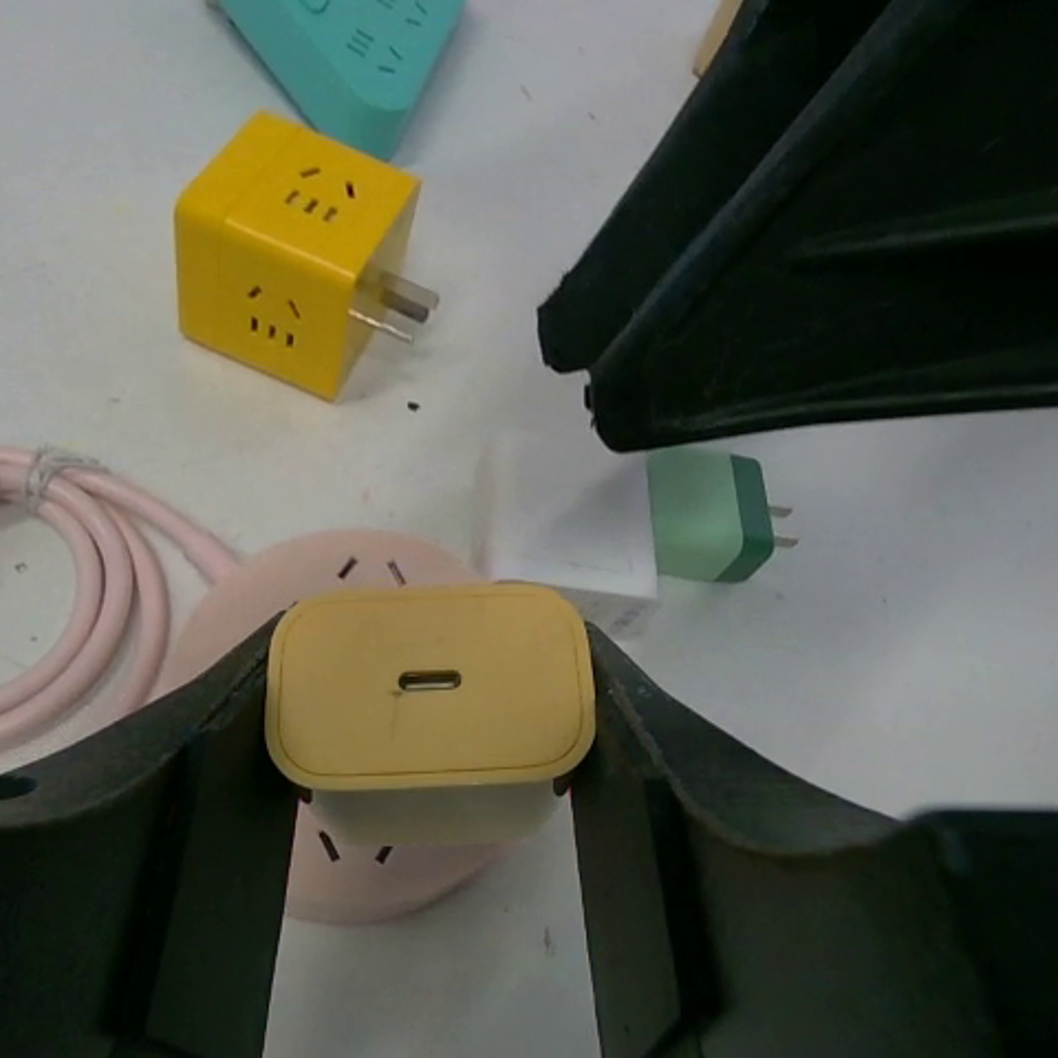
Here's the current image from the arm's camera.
Query: Assuming the pink round socket hub at pixel (340, 882) stays put, should the plug at pixel (296, 221) be carried down or up in the picture to reach it?
Options: down | up
Result: down
Query: Is the width of the plug at pixel (296, 221) shorter than 4.6cm?
Options: Yes | No
Result: No
